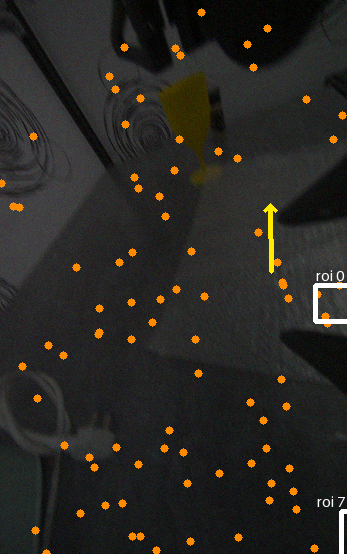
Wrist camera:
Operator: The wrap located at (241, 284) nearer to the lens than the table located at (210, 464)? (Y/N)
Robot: N
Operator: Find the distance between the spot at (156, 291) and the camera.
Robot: about 11.6 in
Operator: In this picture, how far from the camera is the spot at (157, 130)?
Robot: about 28.6 in
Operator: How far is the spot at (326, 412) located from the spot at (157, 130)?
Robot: about 35.2 in
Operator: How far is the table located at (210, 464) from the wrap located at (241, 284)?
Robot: about 7.1 in
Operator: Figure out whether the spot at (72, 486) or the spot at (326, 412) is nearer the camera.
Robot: the spot at (326, 412)
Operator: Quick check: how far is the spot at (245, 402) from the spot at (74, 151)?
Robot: about 33.8 in
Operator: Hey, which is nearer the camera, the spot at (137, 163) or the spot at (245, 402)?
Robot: the spot at (245, 402)
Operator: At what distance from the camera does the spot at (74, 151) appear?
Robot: about 27.1 in
